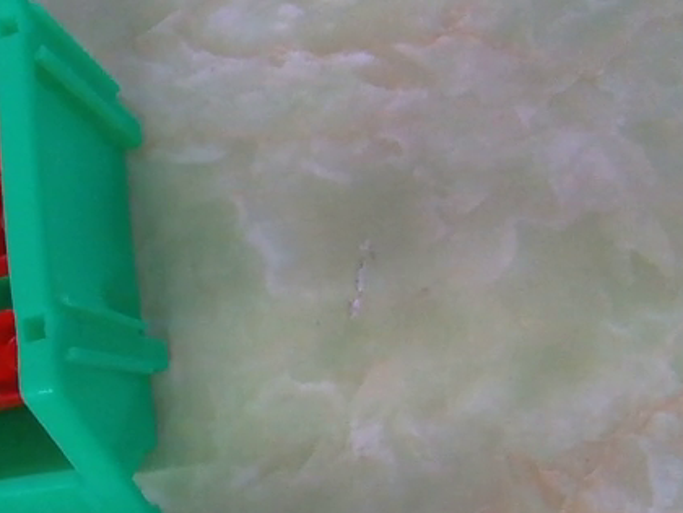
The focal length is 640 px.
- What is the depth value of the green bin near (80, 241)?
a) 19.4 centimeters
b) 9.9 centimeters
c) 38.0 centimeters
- a
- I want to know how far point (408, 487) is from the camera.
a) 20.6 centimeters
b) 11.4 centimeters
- a
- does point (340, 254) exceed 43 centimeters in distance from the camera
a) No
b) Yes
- a
